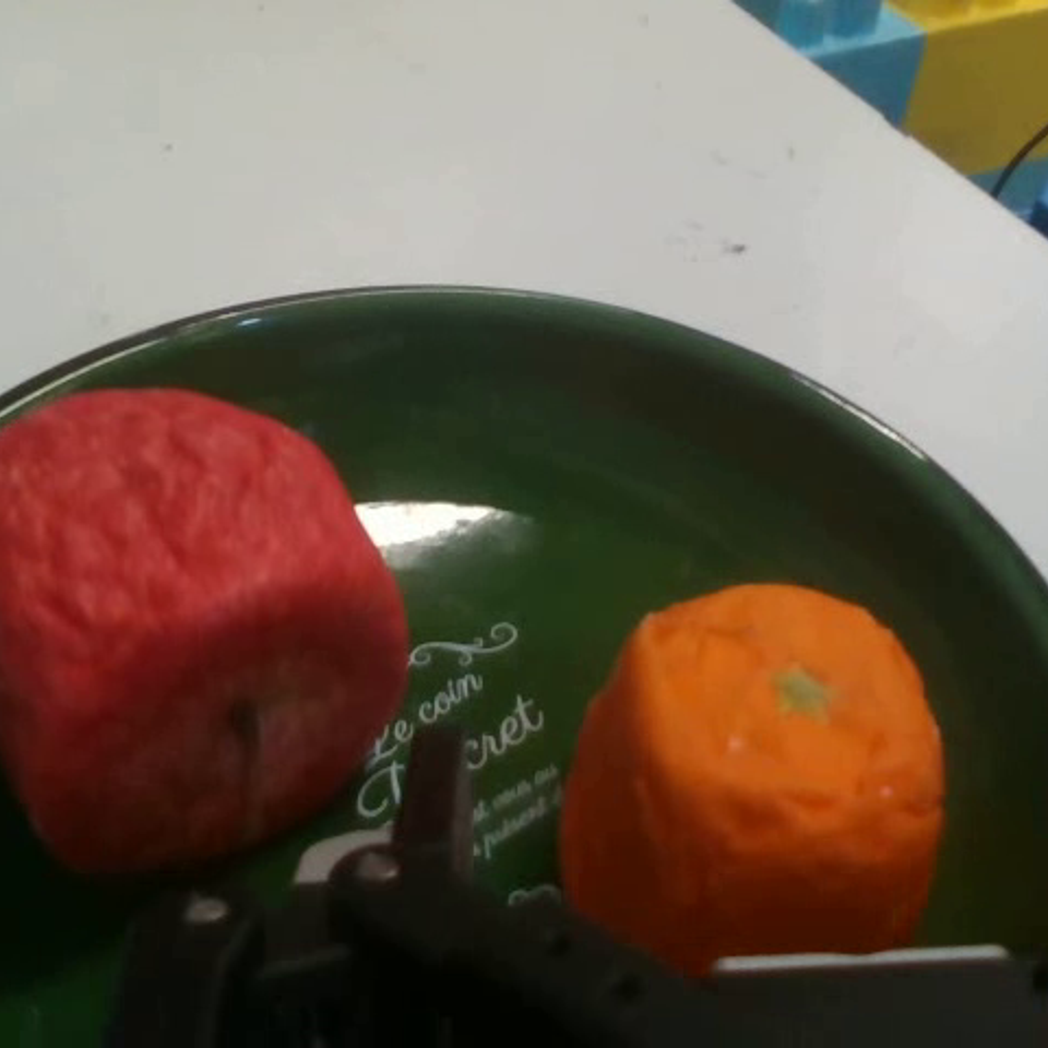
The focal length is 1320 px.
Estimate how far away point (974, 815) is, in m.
0.226
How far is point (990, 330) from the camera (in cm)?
35.2
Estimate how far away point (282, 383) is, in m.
0.283
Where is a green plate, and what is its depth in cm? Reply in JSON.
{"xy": [564, 468], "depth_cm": 28.9}
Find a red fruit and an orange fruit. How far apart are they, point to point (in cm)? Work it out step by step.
Red fruit: pixel (171, 590), depth ≈ 18.4 cm
Orange fruit: pixel (754, 798), depth ≈ 18.2 cm
Difference across the image ≈ 8.5 cm
Depth difference = 18.4 − 18.2 = 0.2 cm
Distance = √(difference across the image² + depth difference²) = √(8.5² + 0.2²) = 8.5 cm
